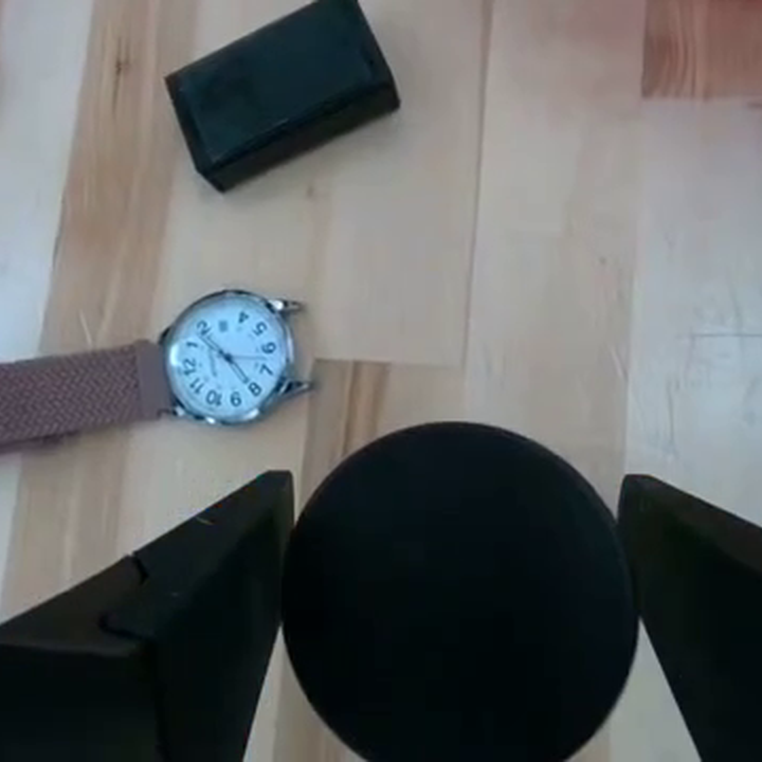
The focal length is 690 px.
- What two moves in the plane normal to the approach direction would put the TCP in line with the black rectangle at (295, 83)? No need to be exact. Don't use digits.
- four centimetres left, seven centimetres up
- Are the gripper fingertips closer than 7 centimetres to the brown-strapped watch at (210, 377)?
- no
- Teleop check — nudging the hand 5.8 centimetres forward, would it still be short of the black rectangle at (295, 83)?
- yes
